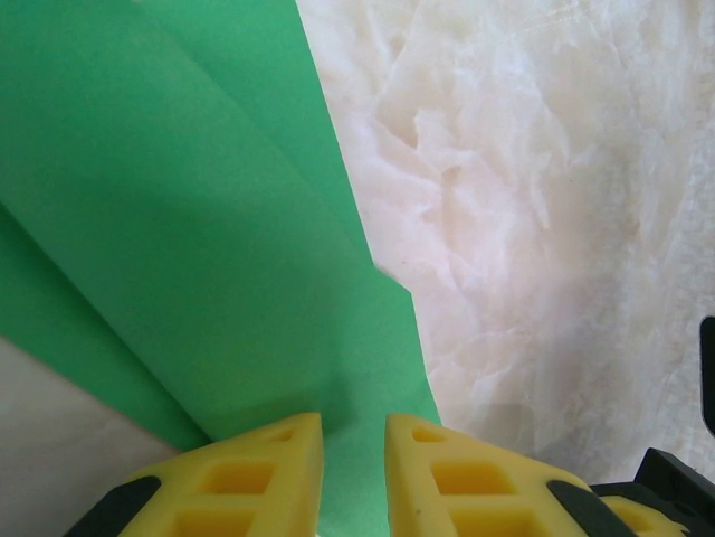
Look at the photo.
Operator: What distance separates the thin bright green paper sheet located at (205, 243) from the camera? No need to be exact.
Robot: approx. 0.07 meters
Operator: So is the thin bright green paper sheet located at (205, 243) left of the fingers, or right of them?
Robot: left
Operator: quick one: wrist camera frame, up or down for the fingers to point at the thin bright green paper sheet located at (205, 243)
Robot: up
